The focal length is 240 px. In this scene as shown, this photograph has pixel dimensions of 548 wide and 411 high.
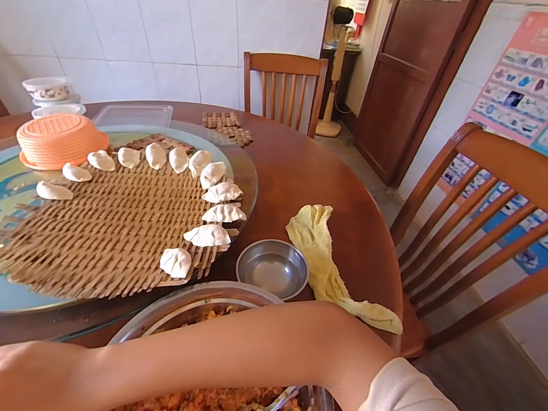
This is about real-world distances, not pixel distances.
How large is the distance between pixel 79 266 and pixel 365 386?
378mm

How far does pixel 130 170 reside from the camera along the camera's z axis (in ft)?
1.770

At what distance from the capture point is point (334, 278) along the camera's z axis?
423 millimetres

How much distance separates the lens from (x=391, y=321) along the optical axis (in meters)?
0.386

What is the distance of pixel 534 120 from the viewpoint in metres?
1.072

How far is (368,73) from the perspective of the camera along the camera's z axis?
7.982ft

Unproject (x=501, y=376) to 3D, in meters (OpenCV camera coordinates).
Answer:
(0.991, 0.744, 1.068)

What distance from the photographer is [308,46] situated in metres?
1.196

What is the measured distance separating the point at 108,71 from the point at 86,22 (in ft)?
0.625

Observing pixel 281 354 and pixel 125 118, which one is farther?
pixel 125 118

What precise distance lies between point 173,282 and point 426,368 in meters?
1.274

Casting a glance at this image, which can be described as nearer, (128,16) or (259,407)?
(259,407)

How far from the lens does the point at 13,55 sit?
1.096 m

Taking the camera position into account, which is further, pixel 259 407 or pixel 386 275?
pixel 386 275

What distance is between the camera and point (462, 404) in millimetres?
1030

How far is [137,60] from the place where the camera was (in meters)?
1.168

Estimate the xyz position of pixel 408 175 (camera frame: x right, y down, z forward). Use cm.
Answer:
(106.0, -23.5, 193.0)

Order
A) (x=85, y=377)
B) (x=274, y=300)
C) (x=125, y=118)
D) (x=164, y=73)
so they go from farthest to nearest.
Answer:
(x=164, y=73)
(x=125, y=118)
(x=274, y=300)
(x=85, y=377)

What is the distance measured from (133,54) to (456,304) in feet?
6.880

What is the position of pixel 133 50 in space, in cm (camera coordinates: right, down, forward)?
(-65.7, -72.3, 114.2)

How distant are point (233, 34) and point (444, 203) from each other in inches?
44.88

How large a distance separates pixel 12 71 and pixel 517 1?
2.322 metres

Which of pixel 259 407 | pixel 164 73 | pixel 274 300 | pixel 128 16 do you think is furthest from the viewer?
pixel 164 73
